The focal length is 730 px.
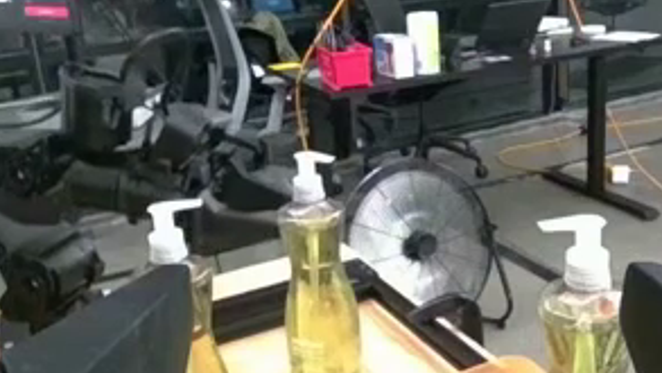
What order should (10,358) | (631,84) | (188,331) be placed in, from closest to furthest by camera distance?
(10,358), (188,331), (631,84)

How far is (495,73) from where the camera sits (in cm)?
294.1

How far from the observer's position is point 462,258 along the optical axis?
2505 mm

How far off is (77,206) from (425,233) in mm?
1901

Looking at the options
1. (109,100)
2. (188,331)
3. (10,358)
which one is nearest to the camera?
(10,358)

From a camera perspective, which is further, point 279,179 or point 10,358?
point 279,179

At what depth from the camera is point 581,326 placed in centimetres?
46.4

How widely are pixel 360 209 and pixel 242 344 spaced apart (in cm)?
157.0

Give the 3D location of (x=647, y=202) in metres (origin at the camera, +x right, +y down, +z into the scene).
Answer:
(1.557, 0.078, 3.559)

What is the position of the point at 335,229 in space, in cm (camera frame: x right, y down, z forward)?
(0.5, 4.0, 68.8)

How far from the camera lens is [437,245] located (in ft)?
8.297

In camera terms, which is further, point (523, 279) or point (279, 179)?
point (523, 279)

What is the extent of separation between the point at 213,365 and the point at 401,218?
190.4 cm

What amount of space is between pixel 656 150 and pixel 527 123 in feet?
3.203

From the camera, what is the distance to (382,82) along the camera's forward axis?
8.827 feet

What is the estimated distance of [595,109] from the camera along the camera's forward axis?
348.4 cm

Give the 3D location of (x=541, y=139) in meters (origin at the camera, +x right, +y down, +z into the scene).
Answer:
(1.358, -0.307, 4.685)

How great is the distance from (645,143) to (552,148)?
55.6cm

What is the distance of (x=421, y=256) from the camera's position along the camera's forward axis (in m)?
2.509

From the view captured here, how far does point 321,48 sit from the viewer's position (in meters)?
2.825

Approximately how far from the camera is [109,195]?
2.245 ft

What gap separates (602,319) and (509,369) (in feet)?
0.654

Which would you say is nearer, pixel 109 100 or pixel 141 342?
pixel 141 342
